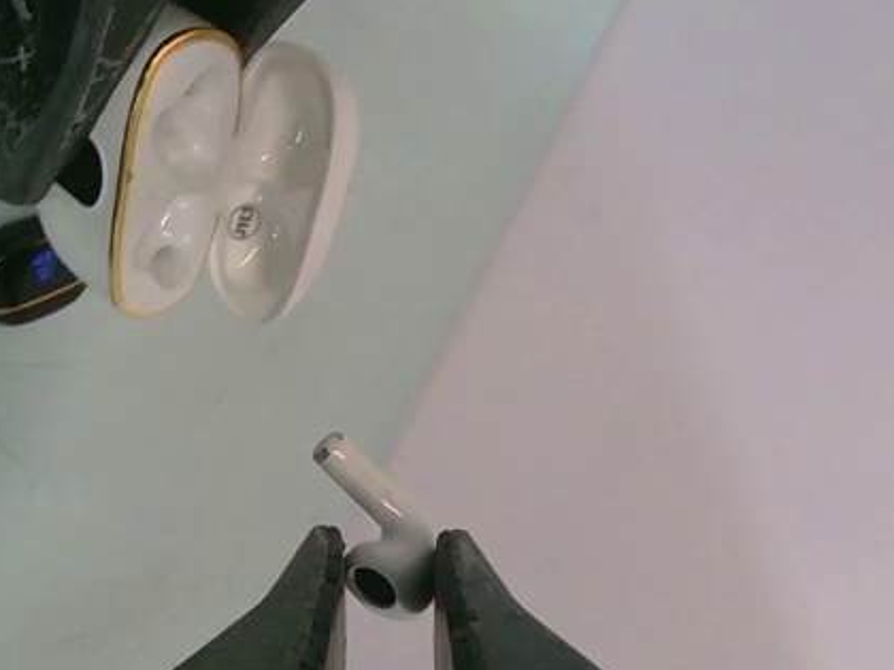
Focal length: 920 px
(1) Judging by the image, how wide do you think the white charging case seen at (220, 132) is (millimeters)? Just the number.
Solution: 46
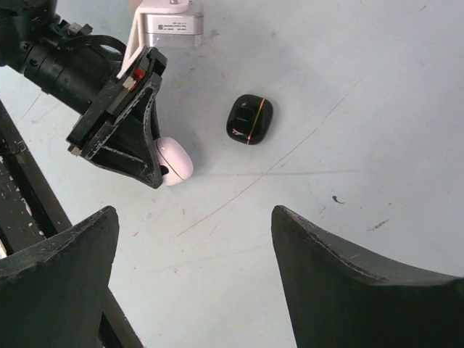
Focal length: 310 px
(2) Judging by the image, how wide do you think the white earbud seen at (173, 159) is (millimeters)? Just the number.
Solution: 30
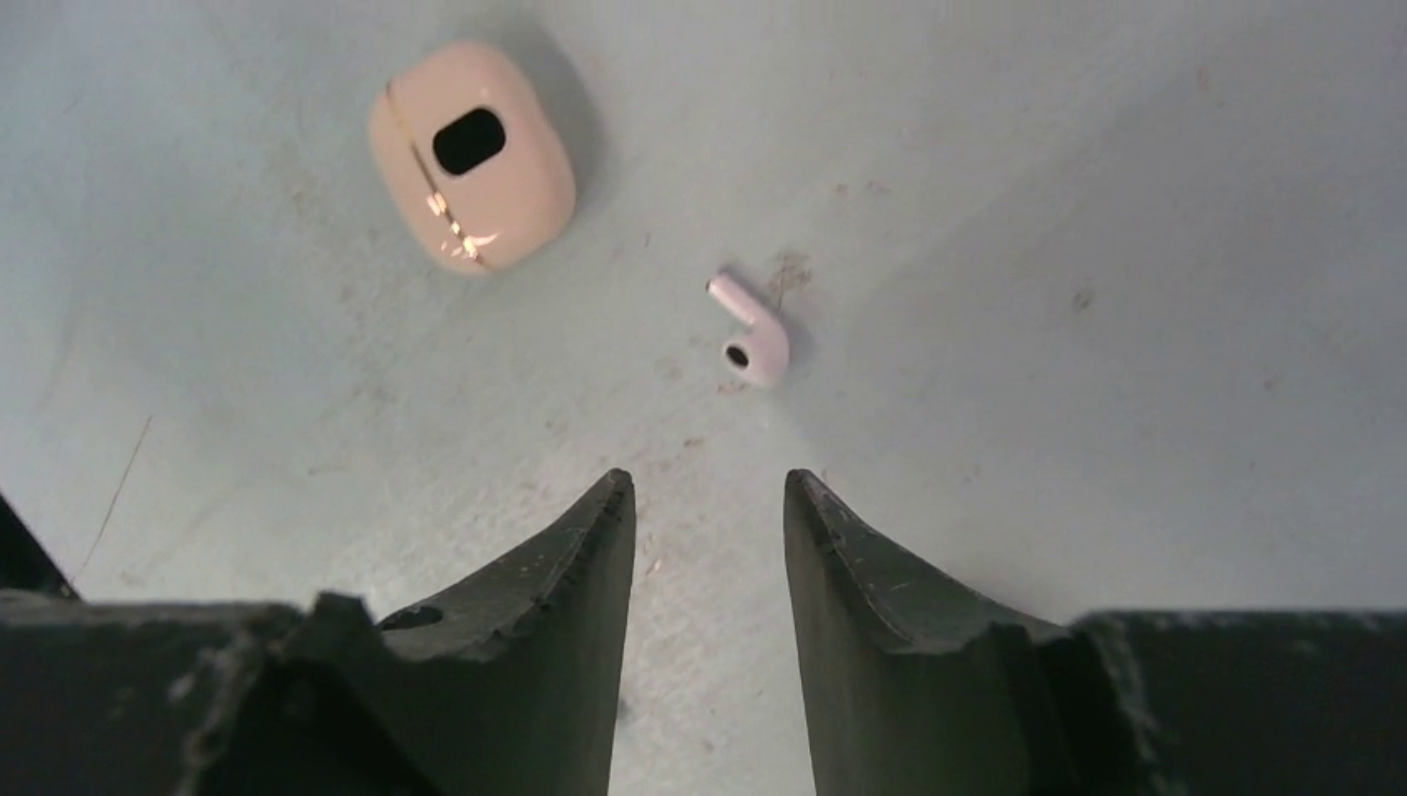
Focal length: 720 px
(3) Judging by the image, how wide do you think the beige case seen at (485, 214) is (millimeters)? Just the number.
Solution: 43
